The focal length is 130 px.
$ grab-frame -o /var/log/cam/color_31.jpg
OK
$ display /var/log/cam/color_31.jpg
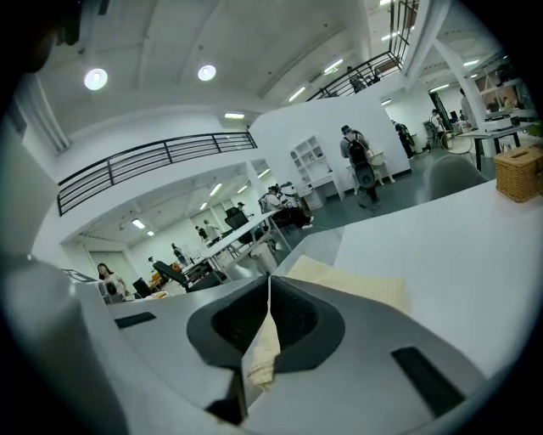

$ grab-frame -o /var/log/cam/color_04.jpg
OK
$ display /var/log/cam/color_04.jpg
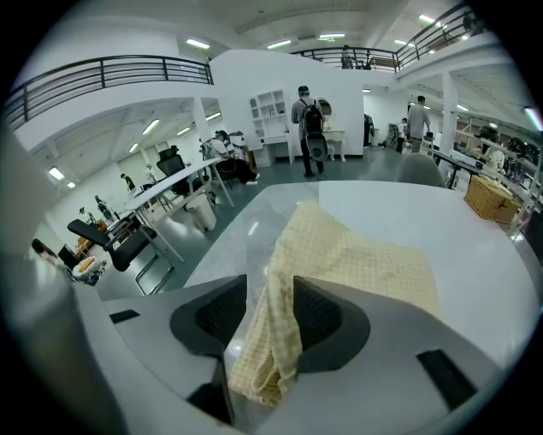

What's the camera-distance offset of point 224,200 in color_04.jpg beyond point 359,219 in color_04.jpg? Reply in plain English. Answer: Relative to the camera, point 224,200 in color_04.jpg is deeper than point 359,219 in color_04.jpg by 195 cm.
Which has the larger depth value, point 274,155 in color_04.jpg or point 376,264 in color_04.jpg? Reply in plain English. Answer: Of point 274,155 in color_04.jpg and point 376,264 in color_04.jpg, the one farther from the camera is point 274,155 in color_04.jpg.
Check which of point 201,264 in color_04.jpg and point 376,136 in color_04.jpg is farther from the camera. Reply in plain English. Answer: Of the two, point 201,264 in color_04.jpg and point 376,136 in color_04.jpg, the farther is point 376,136 in color_04.jpg.
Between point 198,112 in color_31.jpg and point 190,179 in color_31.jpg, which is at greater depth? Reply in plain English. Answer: When point 198,112 in color_31.jpg and point 190,179 in color_31.jpg are compared by camera distance, the farther is point 198,112 in color_31.jpg.
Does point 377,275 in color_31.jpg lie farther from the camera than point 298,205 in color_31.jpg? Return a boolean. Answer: False
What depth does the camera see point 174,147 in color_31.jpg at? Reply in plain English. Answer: From where the picture was taken, point 174,147 in color_31.jpg is about 280 cm away.
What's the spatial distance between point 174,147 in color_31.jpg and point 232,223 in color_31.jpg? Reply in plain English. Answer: From point 174,147 in color_31.jpg to point 232,223 in color_31.jpg it is 278 cm.
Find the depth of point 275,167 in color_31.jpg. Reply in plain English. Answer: The distance from the camera to point 275,167 in color_31.jpg is 439 cm.
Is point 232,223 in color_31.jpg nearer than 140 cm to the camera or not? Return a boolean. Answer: False
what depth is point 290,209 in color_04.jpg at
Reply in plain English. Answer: The estimated depth of point 290,209 in color_04.jpg from the camera is 33 cm.
